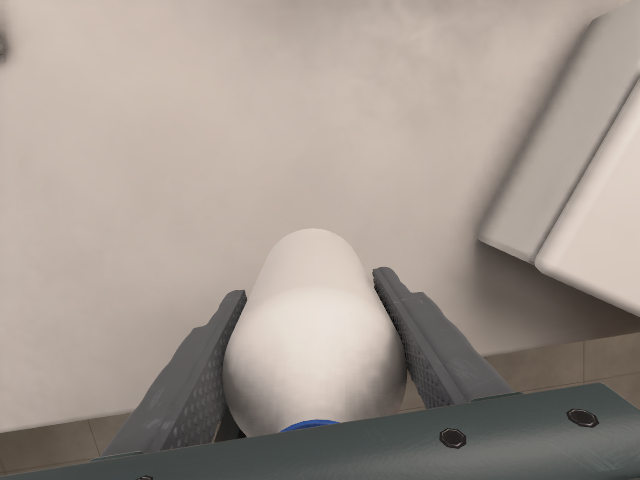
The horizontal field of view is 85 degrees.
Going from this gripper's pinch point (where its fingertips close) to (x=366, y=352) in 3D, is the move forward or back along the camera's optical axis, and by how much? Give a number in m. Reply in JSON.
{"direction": "back", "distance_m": 0.084}

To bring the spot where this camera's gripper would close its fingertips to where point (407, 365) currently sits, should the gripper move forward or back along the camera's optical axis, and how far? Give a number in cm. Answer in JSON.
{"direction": "back", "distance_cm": 6.7}

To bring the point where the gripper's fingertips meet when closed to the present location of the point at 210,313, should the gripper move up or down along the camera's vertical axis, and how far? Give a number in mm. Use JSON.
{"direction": "down", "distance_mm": 69}

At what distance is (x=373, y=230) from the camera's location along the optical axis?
0.470m

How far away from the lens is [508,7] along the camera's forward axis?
41.9 centimetres

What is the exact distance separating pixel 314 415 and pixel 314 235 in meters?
0.146

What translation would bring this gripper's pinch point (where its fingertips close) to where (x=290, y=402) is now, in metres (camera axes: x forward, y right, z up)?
(-0.098, -0.004, -0.016)

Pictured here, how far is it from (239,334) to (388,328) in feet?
0.187

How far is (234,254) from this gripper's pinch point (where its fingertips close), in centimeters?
28.8

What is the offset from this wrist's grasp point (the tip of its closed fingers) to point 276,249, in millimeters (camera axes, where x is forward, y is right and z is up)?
(29, -24, 28)

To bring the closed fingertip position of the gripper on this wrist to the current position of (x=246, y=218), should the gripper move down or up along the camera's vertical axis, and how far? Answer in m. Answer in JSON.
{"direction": "up", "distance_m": 0.063}

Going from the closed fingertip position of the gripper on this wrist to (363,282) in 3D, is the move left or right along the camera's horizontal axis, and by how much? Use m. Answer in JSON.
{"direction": "right", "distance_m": 0.026}

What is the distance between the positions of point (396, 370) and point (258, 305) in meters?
0.058

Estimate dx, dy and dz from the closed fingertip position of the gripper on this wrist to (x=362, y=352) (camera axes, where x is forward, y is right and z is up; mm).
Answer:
(-85, 20, -5)

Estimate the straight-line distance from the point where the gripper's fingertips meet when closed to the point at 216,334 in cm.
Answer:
6.9

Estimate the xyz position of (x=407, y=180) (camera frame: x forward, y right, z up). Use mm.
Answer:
(458, 115, 78)

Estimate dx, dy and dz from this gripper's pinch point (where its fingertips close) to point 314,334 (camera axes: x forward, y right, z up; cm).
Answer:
(-8.5, 0.3, 0.2)

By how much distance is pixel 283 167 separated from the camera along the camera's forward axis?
450 millimetres

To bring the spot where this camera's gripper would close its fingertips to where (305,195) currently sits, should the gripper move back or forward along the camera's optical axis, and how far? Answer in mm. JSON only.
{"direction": "forward", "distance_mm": 252}

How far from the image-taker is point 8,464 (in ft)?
4.660
